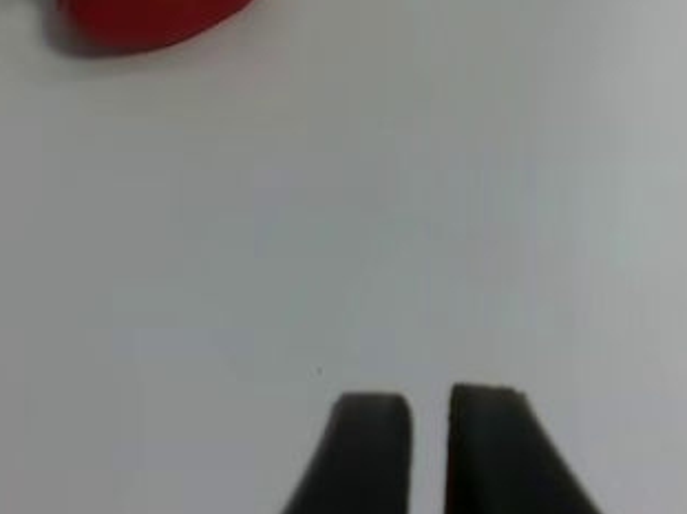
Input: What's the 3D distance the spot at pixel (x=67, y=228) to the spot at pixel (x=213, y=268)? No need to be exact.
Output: 55 mm
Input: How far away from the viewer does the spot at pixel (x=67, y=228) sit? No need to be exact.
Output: 475 mm
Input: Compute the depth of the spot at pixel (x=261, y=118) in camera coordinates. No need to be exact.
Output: 506 mm
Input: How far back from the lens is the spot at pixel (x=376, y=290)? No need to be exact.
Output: 459 mm
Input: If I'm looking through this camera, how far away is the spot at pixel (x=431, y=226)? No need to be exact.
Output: 475 mm
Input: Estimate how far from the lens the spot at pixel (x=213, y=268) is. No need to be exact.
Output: 465 mm
